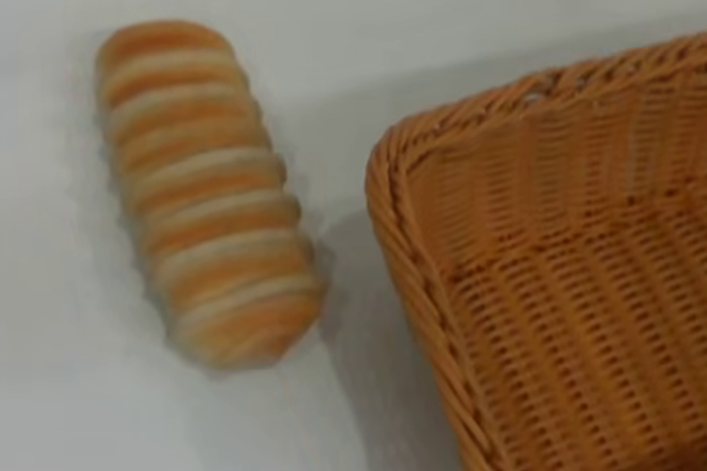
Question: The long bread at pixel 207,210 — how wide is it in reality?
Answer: 2.5 inches

